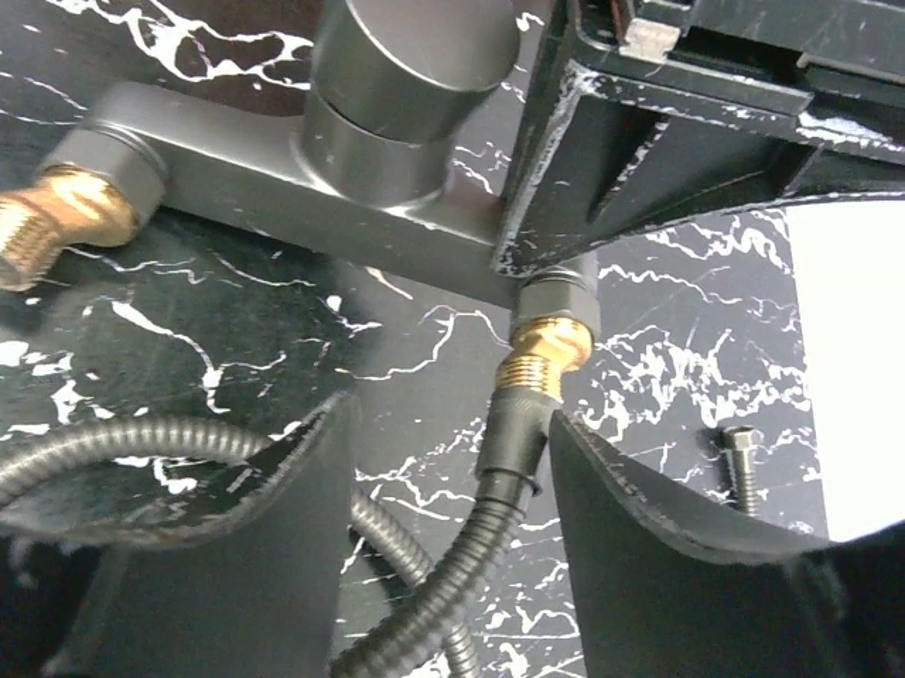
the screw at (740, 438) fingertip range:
0.331 metres
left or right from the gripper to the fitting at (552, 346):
right
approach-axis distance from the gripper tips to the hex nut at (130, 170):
0.060 metres
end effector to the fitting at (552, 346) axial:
0.029 metres
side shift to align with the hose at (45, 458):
0.120 metres to the left
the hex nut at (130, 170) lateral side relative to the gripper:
left
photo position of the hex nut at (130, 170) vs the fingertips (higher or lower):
higher
